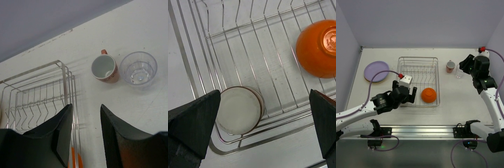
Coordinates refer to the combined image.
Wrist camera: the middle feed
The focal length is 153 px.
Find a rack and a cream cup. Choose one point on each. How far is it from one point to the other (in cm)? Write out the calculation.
Rack: at (178, 39), depth ≈ 23.3 cm
Cream cup: at (239, 109), depth ≈ 20.5 cm
Difference in the image plane ≈ 14.3 cm
Depth difference = 23.3 − 20.5 = 2.8 cm
Straight-line distance = √(difference in the image plane² + depth difference²) = √(14.3² + 2.8²) = 14.6 cm
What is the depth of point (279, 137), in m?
0.287
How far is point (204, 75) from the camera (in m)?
0.323
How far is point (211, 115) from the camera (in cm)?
12.9
